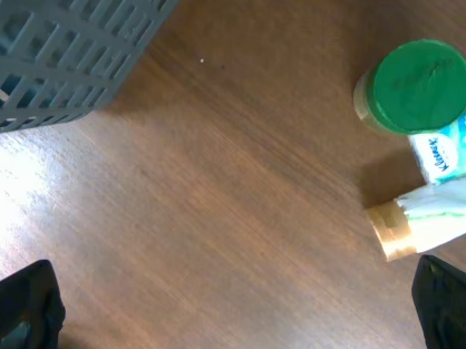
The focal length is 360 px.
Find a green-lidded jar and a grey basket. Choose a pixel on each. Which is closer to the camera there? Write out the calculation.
Green-lidded jar: pixel (414, 93), depth ≈ 25.1 cm
Grey basket: pixel (20, 26), depth ≈ 18.1 cm
Comparison: 18.1 < 25.1
Answer: grey basket
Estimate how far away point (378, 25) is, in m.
0.334
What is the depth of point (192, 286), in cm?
37.0
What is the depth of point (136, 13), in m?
0.278
